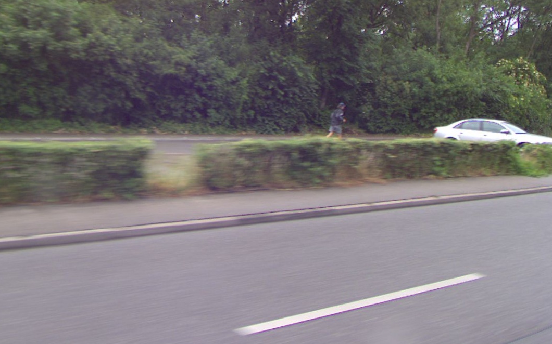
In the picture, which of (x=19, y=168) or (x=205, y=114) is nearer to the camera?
(x=19, y=168)

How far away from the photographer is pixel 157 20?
98.5 feet

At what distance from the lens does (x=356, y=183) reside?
11116 millimetres

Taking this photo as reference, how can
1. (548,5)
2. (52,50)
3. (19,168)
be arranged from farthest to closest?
(548,5) > (52,50) > (19,168)

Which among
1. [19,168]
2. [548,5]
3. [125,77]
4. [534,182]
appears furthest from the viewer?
[548,5]

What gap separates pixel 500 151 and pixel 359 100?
1029 inches

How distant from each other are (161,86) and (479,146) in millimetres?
17746

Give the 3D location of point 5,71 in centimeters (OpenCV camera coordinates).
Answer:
(-1253, -441, 2204)

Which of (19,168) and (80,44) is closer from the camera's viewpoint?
(19,168)

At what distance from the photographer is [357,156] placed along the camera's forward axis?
1207 cm

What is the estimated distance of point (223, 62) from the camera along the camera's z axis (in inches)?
1177

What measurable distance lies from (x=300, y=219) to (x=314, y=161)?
2.85 metres

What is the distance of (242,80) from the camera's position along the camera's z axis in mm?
29644

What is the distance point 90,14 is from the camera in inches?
891

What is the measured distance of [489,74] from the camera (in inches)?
1671

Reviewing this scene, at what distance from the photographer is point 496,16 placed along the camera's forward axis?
49814mm

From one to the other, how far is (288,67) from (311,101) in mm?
5228

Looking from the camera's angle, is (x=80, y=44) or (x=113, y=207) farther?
(x=80, y=44)

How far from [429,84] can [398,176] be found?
26.7 metres

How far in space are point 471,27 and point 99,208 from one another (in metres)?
59.1

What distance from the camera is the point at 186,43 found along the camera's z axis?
27881 millimetres

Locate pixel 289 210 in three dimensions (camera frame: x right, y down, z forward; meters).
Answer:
(0.19, 0.58, 8.36)

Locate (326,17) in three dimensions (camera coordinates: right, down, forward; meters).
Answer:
(3.40, -10.11, 35.07)
